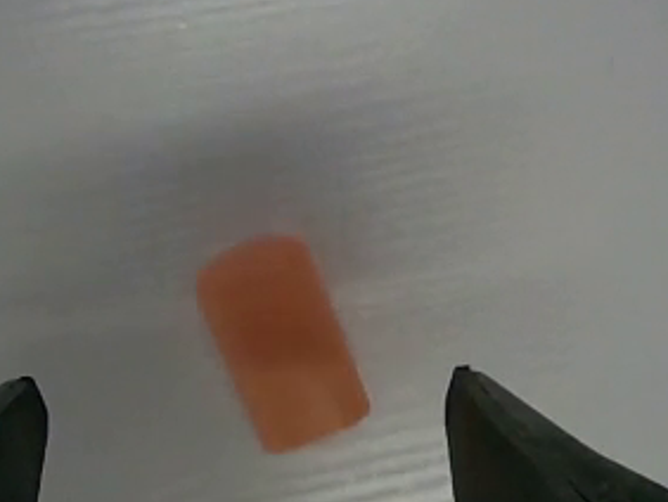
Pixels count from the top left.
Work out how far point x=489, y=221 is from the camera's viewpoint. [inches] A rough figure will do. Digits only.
8
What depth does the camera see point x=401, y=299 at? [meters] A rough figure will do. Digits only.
0.20
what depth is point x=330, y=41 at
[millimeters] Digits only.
186
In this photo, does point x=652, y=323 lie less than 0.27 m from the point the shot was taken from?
Yes
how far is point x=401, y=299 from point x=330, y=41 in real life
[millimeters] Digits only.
55
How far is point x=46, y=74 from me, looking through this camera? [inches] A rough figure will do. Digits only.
7
